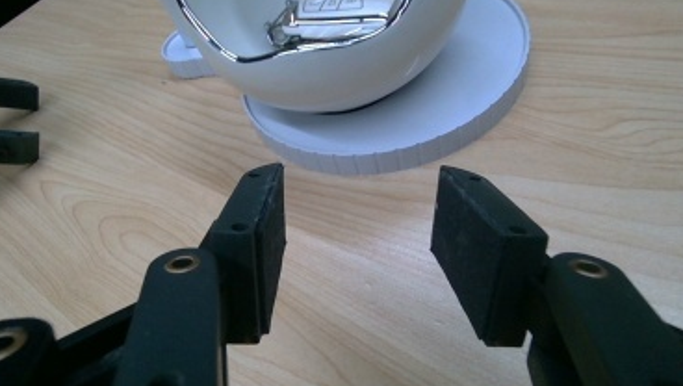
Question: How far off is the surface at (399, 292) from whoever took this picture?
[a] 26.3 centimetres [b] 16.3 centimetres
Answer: [b] 16.3 centimetres

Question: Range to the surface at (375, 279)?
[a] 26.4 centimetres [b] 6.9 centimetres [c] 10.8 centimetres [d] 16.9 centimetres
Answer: [d] 16.9 centimetres

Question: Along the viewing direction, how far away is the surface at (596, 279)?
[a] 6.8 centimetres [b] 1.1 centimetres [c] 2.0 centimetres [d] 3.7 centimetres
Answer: [a] 6.8 centimetres

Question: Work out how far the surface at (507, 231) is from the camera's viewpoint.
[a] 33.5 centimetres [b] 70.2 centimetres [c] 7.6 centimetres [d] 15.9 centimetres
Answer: [c] 7.6 centimetres

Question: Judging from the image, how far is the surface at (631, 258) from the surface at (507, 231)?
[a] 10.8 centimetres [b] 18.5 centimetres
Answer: [a] 10.8 centimetres

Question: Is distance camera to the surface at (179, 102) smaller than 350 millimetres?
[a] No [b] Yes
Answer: [b] Yes

